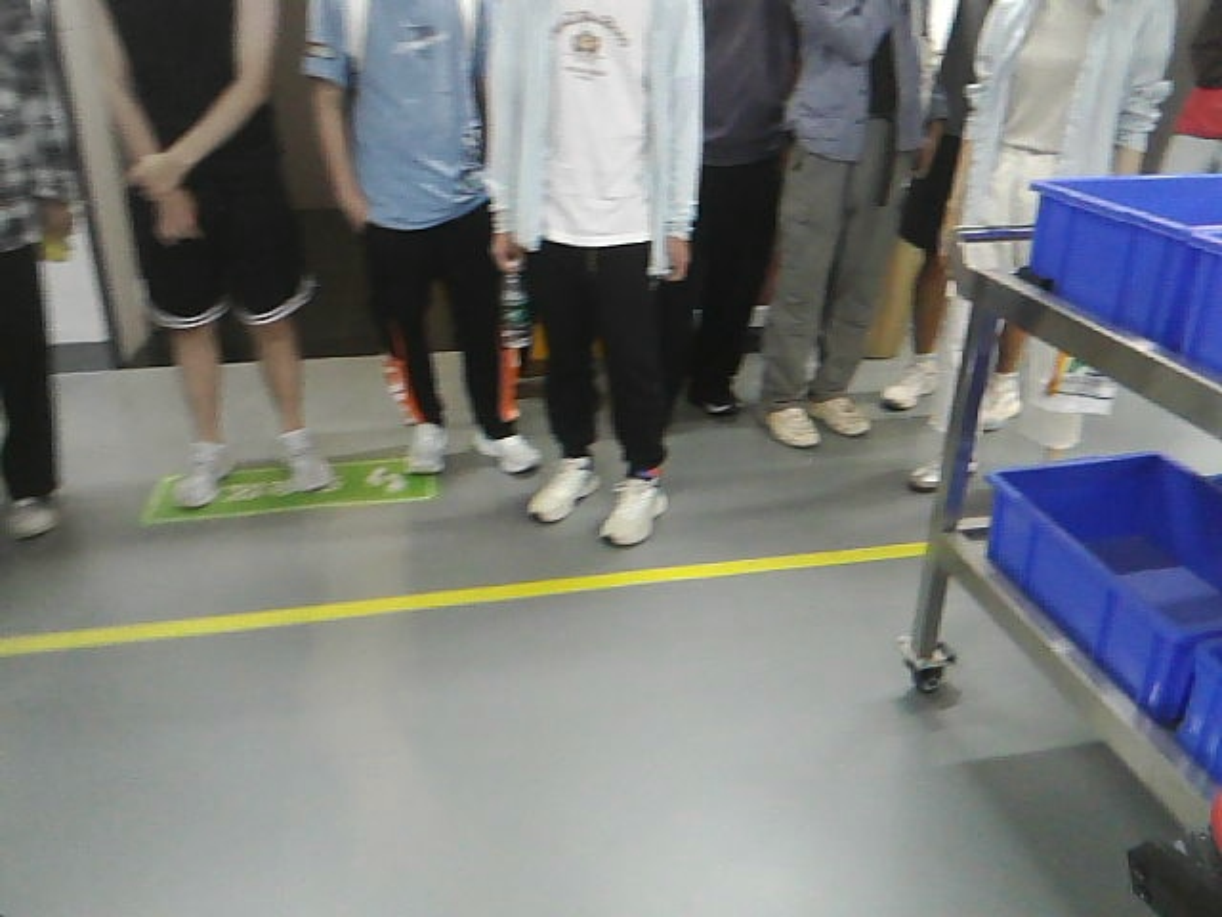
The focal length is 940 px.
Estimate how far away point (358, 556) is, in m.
2.428
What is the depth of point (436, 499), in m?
2.662
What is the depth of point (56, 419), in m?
2.458
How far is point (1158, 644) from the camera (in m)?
1.273
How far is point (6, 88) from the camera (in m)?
2.135
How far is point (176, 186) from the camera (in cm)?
229.6
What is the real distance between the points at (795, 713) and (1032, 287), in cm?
92.9
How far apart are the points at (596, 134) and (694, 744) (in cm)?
134.2
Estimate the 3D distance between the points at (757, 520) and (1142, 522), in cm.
100.1
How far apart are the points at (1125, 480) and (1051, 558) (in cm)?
28.1
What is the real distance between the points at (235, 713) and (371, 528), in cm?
68.7
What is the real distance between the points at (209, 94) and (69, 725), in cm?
147.4
